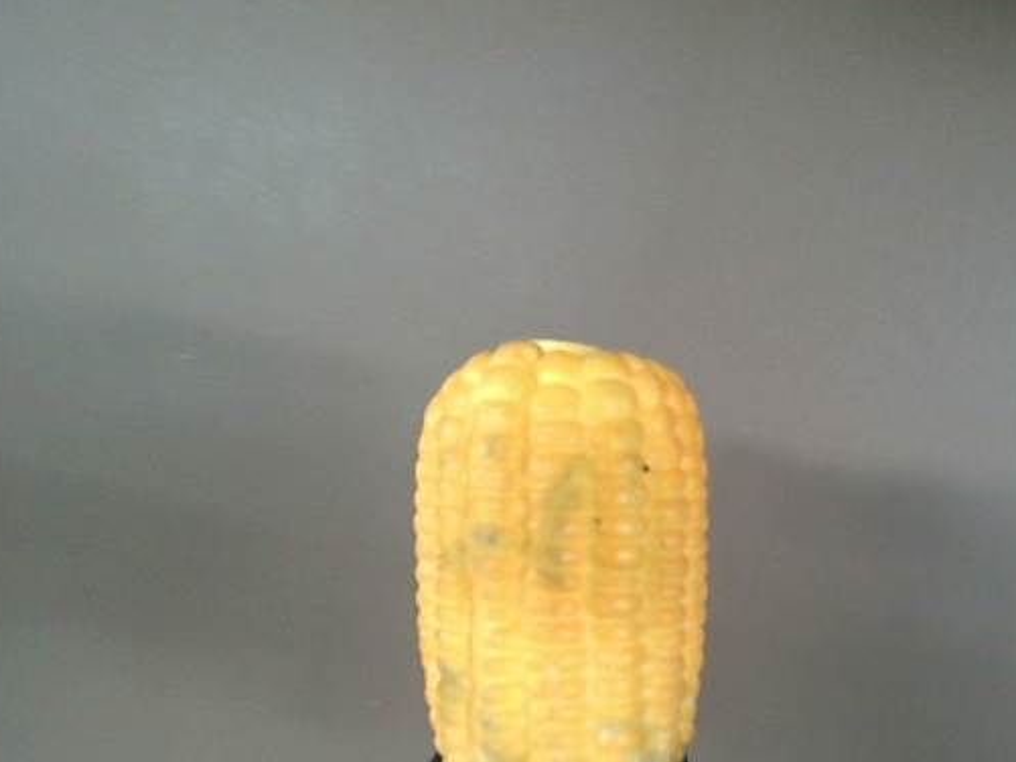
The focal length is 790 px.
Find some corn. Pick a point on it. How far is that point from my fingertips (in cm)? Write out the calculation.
Where the fingertips would meet: pixel (571, 758), depth: about 16.4 cm
Corn: pixel (562, 499), depth: about 11.2 cm
Ahead = object depth - fingertip depth = 11.2 - 16.4 = -5.2 cm
Right of the fingertips: about 0.2 cm
Down from the fingertips: about -5.6 cm
Distance = sqrt(ahead^2 + right^2 + down^2) = sqrt((-5.2)^2 + 0.2^2 + (-5.6)^2) = 7.6 cm
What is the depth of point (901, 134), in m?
0.309
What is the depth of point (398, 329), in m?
0.328
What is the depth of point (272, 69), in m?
0.310
